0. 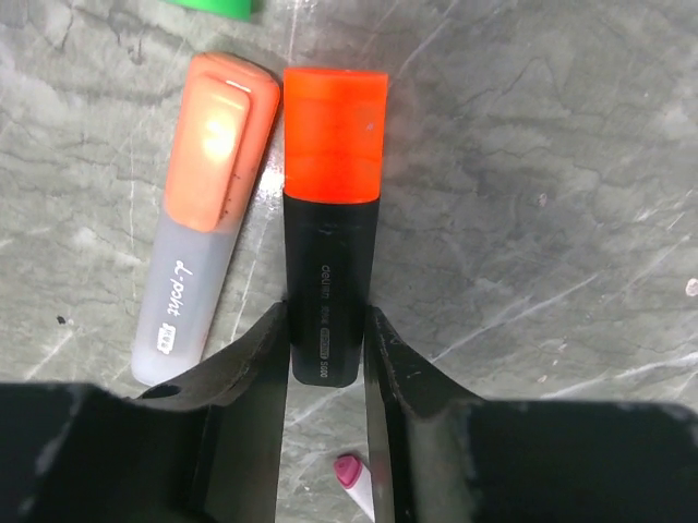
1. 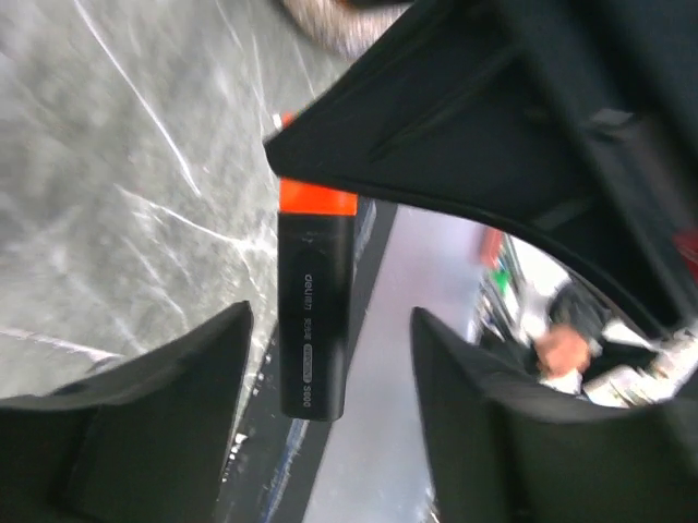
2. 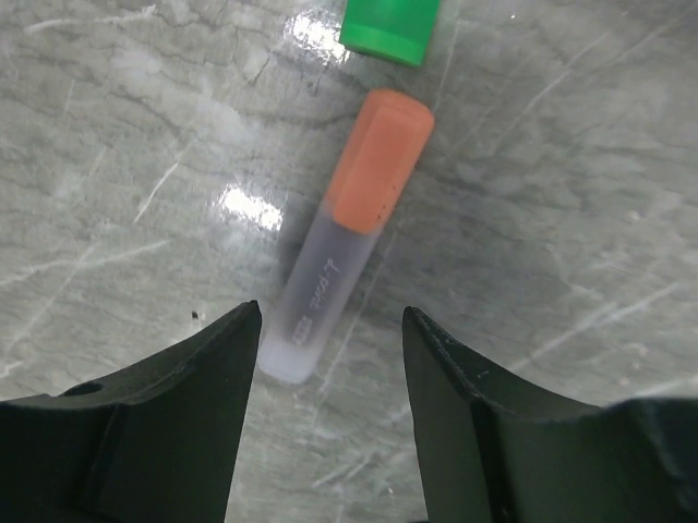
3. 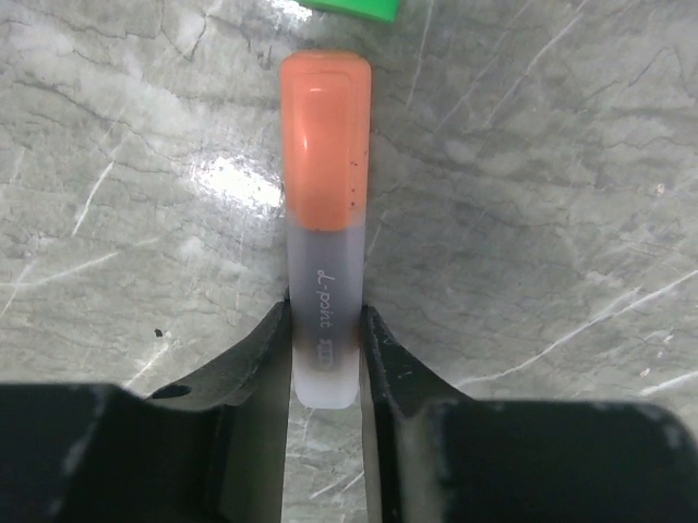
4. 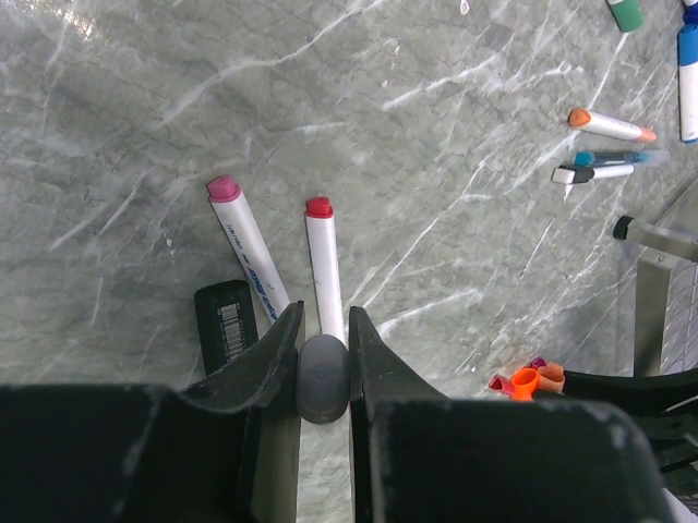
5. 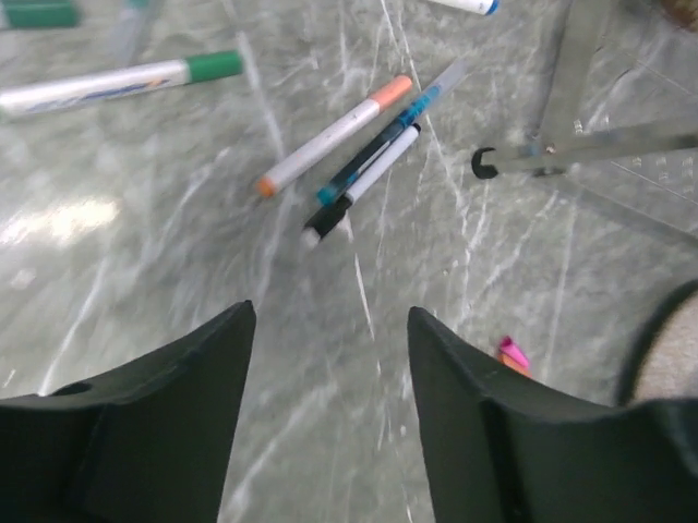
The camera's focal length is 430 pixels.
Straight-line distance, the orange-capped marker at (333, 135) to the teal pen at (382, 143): 0.034 metres.
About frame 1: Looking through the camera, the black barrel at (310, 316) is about 0.144 metres away.
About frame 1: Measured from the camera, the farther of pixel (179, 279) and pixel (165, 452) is pixel (179, 279).
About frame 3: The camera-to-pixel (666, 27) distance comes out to 0.110 metres.
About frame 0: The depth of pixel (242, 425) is 0.072 metres.
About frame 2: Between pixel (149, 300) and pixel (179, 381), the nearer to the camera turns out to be pixel (179, 381).
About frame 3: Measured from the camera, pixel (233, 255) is 0.144 metres away.
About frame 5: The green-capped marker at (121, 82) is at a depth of 0.211 metres.
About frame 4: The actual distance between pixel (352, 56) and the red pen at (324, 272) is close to 0.099 metres.
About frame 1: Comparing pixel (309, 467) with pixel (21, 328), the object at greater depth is pixel (309, 467).
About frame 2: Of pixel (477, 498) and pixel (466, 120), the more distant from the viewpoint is pixel (466, 120).
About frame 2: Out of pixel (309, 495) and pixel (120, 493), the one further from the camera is pixel (309, 495).
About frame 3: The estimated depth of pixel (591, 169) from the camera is 0.127 metres.
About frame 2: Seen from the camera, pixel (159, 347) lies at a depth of 0.189 metres.
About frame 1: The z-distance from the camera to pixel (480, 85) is 0.109 metres.
